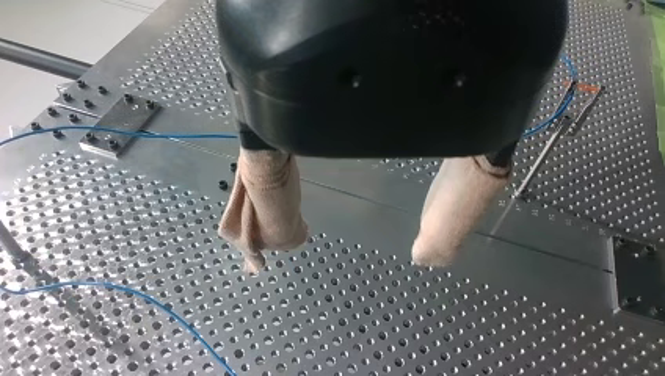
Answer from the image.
Find the distance between the spot at (607, 237) and the camera. Reply in plain English. Approximately 22.1 inches.
Tell me if the spot at (188, 63) is farther away than the screwed plate near (118, 124). Yes.
depth check: the spot at (209, 265) beyond the spot at (126, 141)? No.
